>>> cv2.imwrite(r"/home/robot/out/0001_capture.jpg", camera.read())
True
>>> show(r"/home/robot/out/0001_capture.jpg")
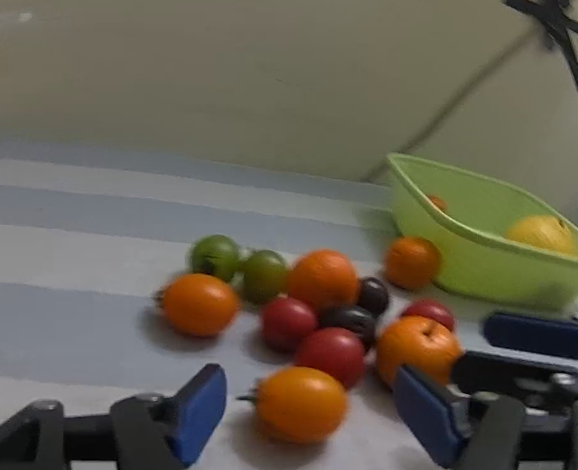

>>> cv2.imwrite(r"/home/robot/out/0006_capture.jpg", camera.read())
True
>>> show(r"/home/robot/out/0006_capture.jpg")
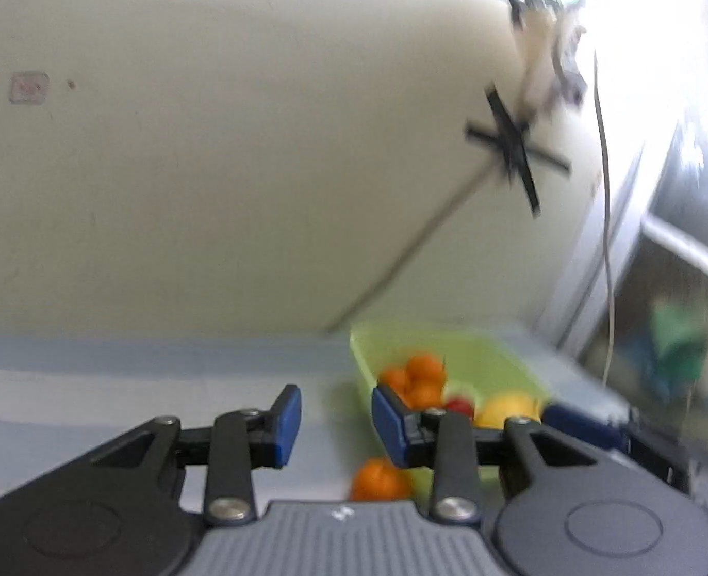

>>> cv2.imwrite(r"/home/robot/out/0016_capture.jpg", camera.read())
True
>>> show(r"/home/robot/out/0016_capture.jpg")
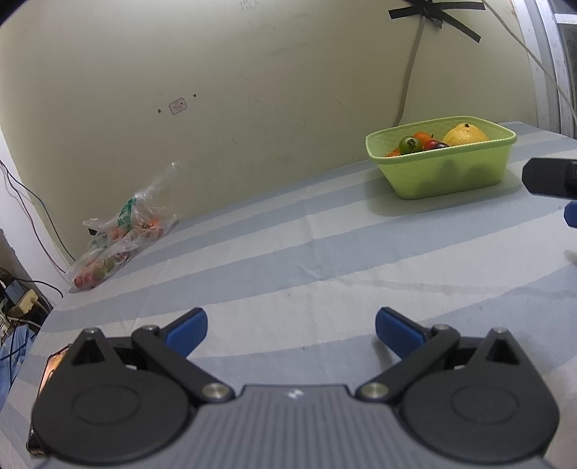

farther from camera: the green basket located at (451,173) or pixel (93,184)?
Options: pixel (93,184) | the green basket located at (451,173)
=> pixel (93,184)
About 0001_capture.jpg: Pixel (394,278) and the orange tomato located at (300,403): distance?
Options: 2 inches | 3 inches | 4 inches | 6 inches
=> 6 inches
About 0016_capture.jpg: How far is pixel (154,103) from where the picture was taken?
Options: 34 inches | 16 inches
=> 16 inches
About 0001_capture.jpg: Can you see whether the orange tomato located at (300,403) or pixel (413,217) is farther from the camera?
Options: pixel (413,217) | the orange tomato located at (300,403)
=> pixel (413,217)
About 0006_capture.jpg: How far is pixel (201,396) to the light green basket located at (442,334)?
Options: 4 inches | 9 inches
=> 9 inches
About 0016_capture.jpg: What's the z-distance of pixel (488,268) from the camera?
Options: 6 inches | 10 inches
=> 6 inches
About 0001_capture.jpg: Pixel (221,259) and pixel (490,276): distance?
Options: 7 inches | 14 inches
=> 7 inches
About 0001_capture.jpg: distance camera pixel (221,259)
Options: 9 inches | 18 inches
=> 9 inches
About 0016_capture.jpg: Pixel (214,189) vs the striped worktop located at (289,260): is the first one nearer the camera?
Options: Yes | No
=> No
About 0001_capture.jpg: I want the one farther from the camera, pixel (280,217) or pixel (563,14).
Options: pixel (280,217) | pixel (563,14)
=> pixel (563,14)
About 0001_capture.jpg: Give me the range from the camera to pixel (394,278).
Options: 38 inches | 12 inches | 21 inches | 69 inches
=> 12 inches
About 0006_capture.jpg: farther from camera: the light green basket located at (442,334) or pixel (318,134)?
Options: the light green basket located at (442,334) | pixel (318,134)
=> the light green basket located at (442,334)
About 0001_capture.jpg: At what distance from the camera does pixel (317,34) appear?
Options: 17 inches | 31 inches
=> 17 inches
